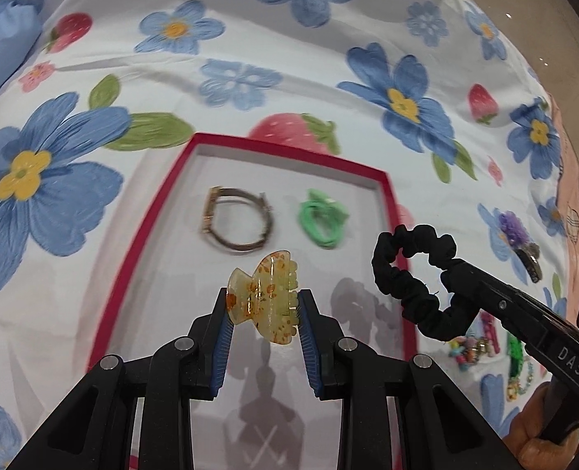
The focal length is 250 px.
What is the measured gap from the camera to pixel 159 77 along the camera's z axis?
267 millimetres

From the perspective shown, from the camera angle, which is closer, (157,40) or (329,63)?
(157,40)

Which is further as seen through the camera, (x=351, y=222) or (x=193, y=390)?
(x=351, y=222)

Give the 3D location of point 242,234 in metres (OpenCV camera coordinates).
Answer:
(-0.039, -0.001, 0.209)

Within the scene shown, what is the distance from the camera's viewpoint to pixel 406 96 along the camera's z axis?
16.32 inches

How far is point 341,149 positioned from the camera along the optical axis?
0.963 feet

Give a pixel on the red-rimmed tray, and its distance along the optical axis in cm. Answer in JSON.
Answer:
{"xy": [141, 245], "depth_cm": 16.3}

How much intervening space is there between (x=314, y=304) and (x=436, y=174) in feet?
1.119

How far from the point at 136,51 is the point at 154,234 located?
32.3 cm

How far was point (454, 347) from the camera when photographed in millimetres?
200

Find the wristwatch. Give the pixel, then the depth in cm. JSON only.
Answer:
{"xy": [236, 225], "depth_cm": 21.2}

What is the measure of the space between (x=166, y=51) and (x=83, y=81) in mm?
138

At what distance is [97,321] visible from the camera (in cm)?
13.7

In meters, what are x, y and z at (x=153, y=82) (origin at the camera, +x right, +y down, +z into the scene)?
(-0.180, -0.209, 0.265)

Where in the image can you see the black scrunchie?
(413, 274)

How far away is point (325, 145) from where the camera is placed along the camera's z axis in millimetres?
291

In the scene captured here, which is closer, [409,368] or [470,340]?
[409,368]

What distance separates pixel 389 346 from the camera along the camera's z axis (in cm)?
18.2

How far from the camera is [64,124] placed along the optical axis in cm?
19.7

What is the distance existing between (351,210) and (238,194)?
0.114 metres

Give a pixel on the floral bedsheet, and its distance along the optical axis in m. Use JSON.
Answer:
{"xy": [277, 44], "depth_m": 0.334}

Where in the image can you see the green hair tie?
[322,221]
